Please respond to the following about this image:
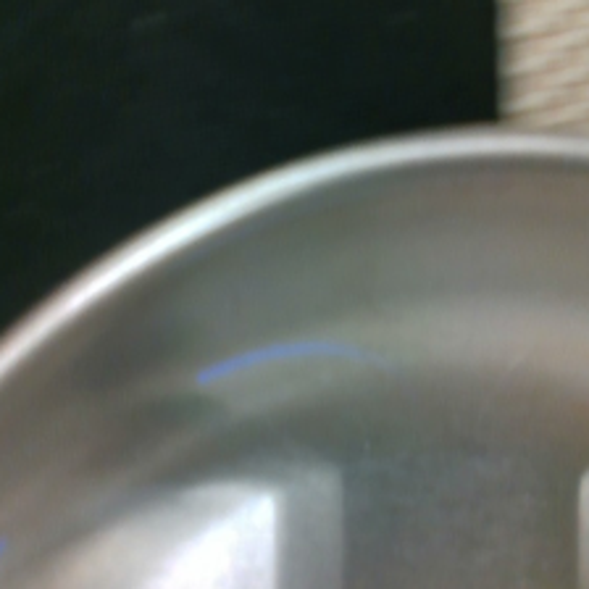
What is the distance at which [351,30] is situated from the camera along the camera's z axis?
0.073 metres

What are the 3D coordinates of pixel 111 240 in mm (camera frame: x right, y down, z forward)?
(-22, -4, 73)

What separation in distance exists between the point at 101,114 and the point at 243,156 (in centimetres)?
1.6

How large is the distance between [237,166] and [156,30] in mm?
14

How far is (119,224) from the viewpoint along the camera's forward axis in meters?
0.073

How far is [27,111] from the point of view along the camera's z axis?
0.241 feet

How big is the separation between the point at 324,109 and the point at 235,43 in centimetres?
1.1

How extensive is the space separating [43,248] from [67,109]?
0.035 feet

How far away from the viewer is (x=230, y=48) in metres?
0.073

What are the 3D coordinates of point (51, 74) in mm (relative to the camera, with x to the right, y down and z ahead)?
(-28, -17, 73)

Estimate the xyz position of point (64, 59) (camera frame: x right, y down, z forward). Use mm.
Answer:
(-27, -18, 73)

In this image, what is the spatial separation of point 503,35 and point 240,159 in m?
0.031

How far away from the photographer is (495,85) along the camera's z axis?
0.073 m

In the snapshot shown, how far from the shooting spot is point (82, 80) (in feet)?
0.241

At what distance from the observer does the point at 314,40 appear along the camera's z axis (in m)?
0.073

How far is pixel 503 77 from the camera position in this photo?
7.3 centimetres

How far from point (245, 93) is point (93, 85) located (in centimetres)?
1.7

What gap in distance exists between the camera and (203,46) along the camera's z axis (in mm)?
73
